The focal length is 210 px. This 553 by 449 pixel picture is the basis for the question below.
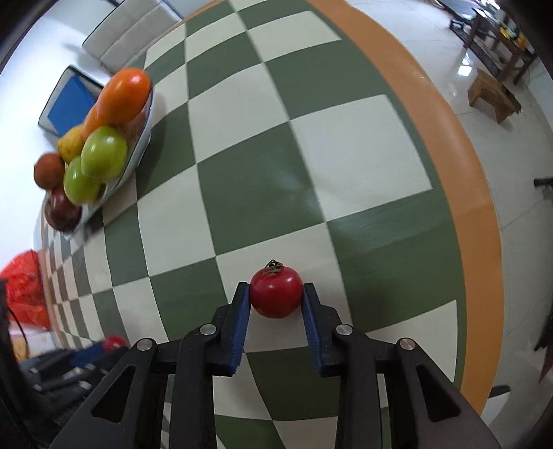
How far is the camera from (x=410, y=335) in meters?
0.108

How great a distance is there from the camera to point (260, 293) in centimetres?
10.8

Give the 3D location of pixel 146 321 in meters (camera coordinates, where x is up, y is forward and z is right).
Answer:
(-0.087, 0.173, -0.128)

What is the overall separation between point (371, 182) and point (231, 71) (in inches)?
6.27

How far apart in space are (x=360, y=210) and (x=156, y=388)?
13.5cm

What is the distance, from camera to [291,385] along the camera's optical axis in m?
0.130

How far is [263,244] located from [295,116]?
0.092 meters

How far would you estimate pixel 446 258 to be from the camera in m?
0.103

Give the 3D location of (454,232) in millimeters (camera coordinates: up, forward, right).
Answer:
(2, 101, 116)

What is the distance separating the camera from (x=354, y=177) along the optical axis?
0.122 metres

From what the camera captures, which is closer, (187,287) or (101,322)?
(187,287)

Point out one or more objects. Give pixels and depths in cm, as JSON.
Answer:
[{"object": "stemmed tomato", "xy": [275, 292], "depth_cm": 10.6}, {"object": "fruit plate", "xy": [136, 151], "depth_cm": 15.2}, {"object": "checkered bench", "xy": [345, 144], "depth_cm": 12.4}]

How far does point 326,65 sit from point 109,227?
275mm

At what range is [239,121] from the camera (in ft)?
0.482

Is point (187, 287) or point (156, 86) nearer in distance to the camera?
point (187, 287)

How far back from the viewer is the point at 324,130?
12.8cm

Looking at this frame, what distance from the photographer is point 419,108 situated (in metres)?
0.106
